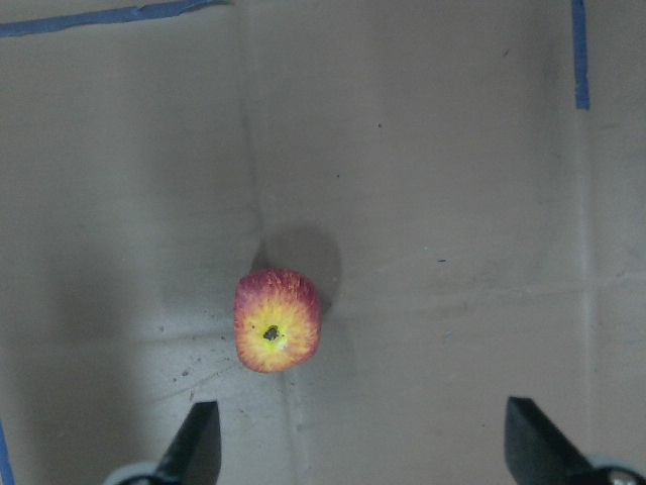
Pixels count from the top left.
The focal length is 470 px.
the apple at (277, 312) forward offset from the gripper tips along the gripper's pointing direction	14 centimeters
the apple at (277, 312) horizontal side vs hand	left
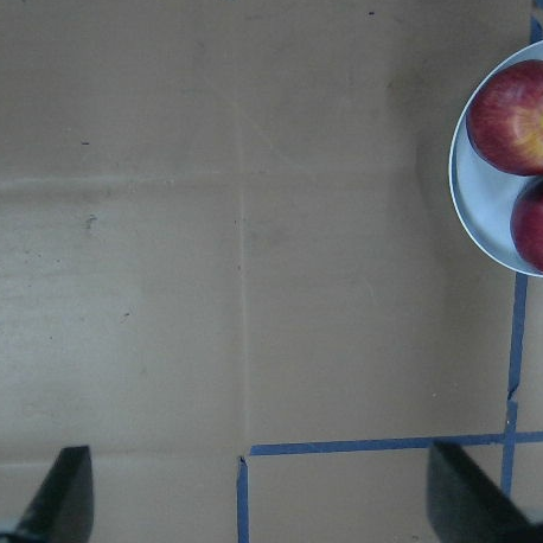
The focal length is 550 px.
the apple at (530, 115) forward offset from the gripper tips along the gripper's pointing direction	22 centimeters
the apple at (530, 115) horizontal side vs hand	right
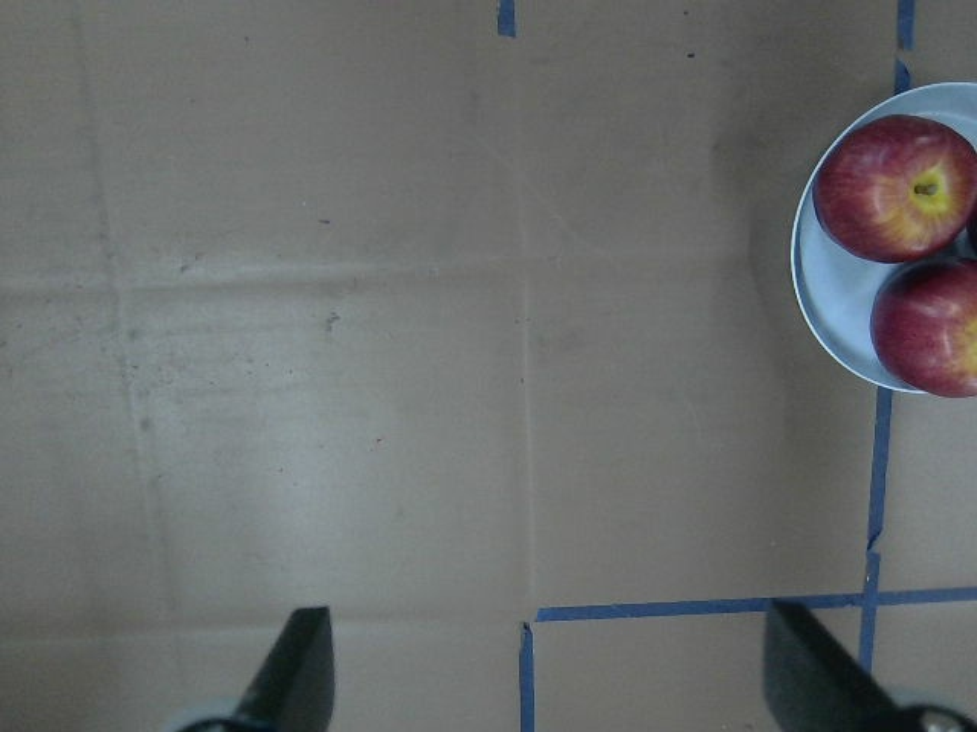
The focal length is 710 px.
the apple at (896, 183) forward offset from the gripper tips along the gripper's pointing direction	22 centimeters
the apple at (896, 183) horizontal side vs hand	right
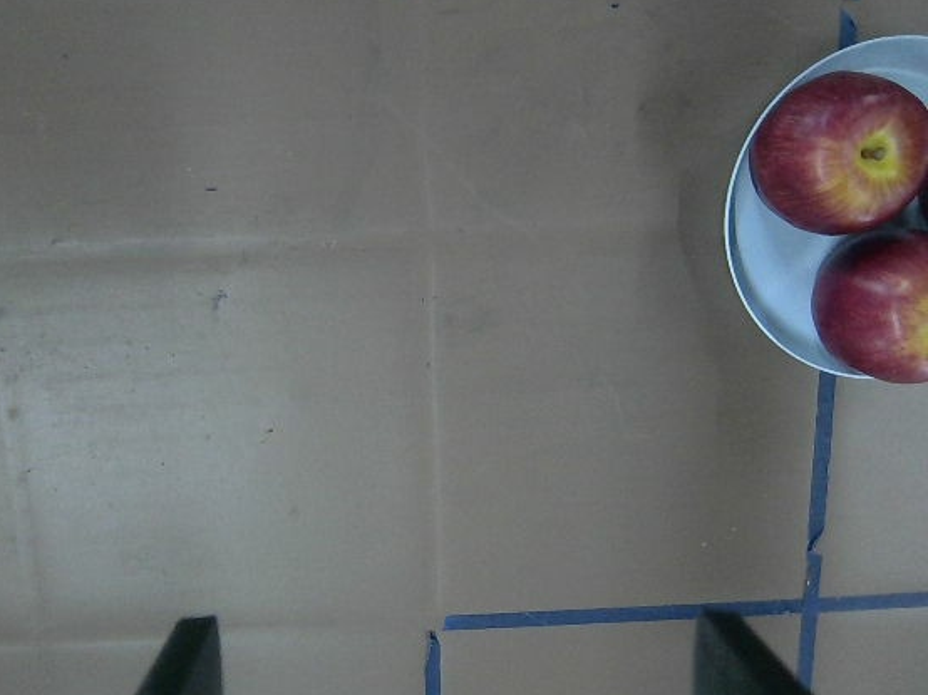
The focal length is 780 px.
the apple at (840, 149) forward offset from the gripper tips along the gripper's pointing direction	22 centimeters
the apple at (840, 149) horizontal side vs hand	right
